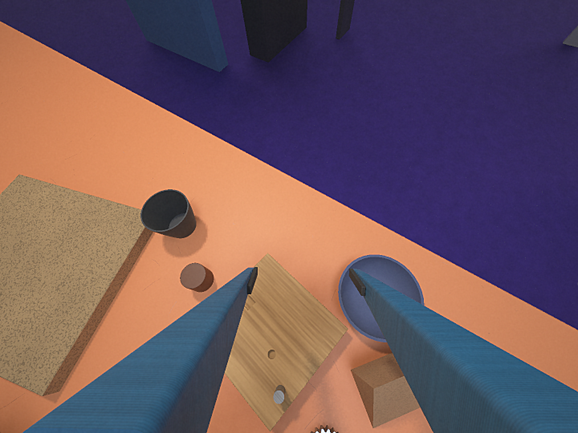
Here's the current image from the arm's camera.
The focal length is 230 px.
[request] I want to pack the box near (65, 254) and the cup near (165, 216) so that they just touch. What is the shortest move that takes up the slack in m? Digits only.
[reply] 0.012
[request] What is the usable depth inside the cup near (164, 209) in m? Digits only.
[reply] 0.047
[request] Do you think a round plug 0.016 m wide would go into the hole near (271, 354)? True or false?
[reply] False.
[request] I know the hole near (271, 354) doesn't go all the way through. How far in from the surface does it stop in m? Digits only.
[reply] 0.005
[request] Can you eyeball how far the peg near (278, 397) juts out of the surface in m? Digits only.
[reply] 0.022
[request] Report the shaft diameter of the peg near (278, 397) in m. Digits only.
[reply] 0.010
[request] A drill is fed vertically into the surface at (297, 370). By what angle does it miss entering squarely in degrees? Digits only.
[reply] 0
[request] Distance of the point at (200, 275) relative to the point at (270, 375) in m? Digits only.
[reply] 0.129
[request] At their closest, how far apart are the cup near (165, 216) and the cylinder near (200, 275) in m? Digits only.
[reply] 0.043
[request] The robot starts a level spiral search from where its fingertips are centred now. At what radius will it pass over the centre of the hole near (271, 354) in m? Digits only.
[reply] 0.066
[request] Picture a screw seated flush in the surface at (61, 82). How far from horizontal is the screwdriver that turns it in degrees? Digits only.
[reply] 90
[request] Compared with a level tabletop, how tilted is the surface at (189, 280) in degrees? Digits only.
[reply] 0
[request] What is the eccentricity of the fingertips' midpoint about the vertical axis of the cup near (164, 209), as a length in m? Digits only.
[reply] 0.189
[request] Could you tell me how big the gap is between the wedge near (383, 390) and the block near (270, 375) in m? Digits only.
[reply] 0.029
